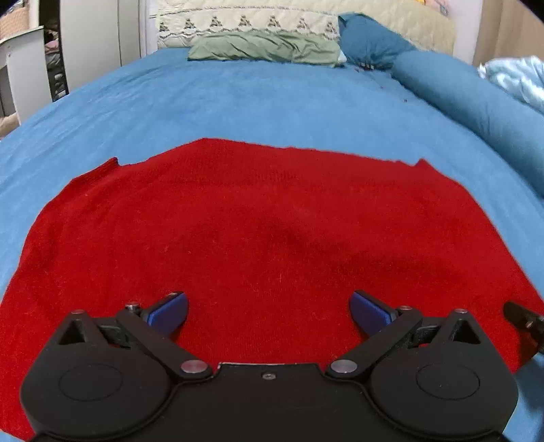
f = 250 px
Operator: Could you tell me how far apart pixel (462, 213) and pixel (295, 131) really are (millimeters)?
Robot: 216 mm
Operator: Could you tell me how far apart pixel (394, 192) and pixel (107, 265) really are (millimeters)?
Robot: 239 mm
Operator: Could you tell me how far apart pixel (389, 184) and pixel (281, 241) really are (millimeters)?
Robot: 135 mm
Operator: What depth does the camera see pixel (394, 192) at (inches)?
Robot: Maybe 8.2 in.
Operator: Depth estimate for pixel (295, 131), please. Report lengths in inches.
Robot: 11.4 in, roughly.
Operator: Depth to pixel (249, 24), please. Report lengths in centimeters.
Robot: I'd estimate 92.4 cm.
